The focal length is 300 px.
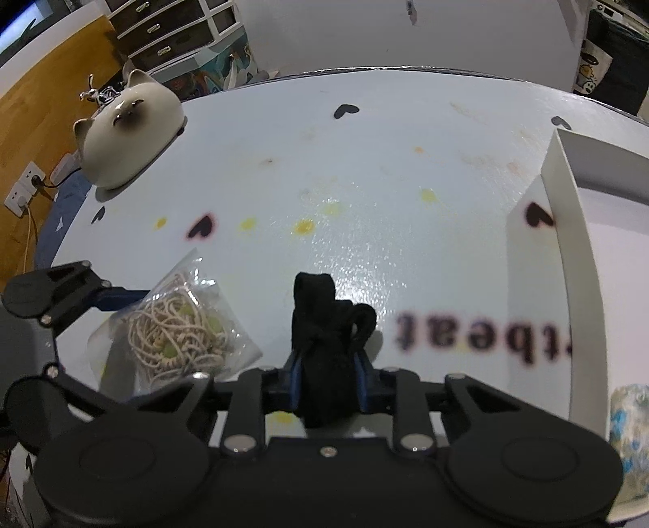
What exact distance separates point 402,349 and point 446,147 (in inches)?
7.42

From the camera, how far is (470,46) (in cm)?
66.0

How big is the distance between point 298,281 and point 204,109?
396mm

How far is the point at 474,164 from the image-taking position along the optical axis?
229mm

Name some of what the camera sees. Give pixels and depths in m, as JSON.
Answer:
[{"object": "round white table", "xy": [364, 171], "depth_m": 0.247}, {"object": "shallow white box", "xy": [567, 226], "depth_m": 0.164}]

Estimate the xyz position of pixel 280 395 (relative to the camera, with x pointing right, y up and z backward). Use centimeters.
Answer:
(-1.6, -3.6, -9.1)

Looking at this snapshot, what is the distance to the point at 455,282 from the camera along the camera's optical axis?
18.8 cm

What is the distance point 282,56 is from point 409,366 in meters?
1.095

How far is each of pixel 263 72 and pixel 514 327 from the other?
109.2 cm

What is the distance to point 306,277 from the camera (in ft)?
0.469

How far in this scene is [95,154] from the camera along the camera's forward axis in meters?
0.278

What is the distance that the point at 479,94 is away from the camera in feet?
0.910

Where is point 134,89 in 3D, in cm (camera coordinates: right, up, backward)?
(-26.7, 26.1, -28.1)

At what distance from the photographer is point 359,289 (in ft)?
0.657

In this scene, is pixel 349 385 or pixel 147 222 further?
pixel 147 222

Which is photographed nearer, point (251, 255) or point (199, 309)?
point (199, 309)

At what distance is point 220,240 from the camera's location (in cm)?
24.5

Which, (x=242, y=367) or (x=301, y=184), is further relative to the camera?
(x=301, y=184)
